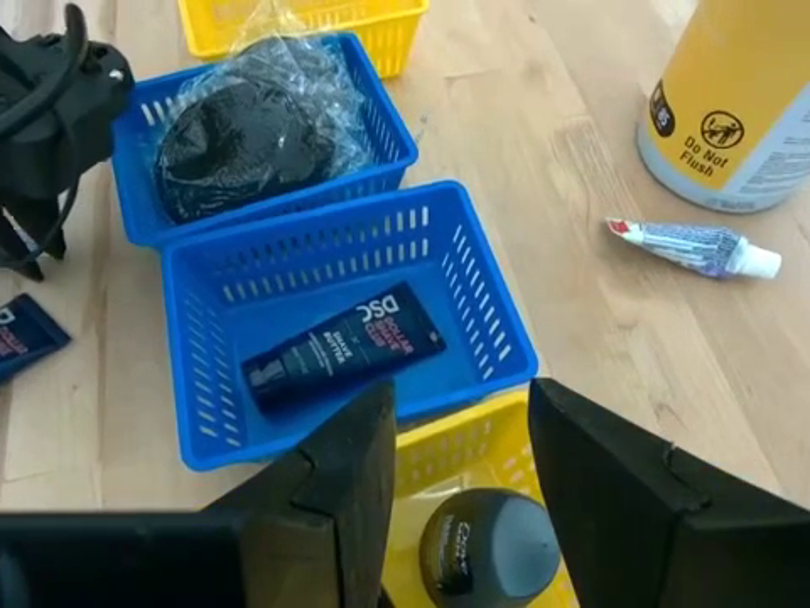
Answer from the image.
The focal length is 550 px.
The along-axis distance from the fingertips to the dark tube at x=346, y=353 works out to 154 mm.
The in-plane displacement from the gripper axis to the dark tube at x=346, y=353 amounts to 41 mm left and 62 mm down.
